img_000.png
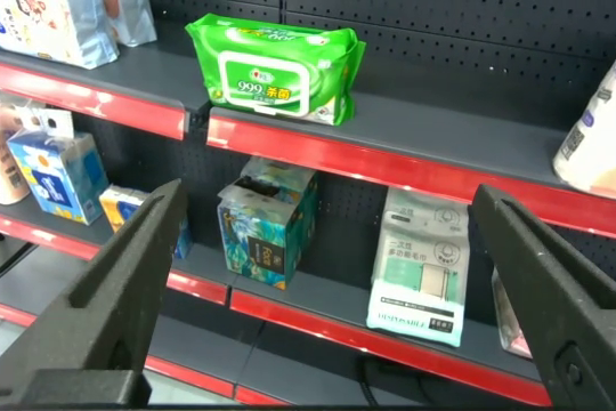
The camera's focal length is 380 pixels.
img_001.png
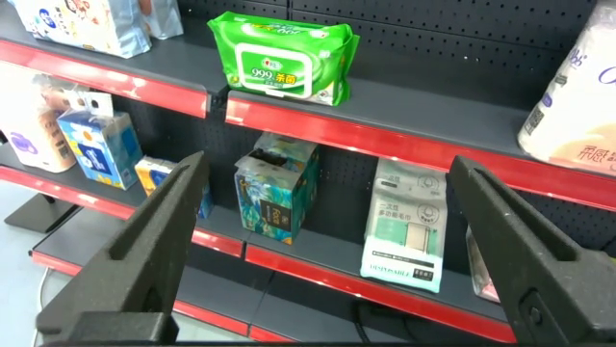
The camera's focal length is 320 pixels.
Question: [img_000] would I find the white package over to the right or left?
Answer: Right.

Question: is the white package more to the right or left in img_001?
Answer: Right.

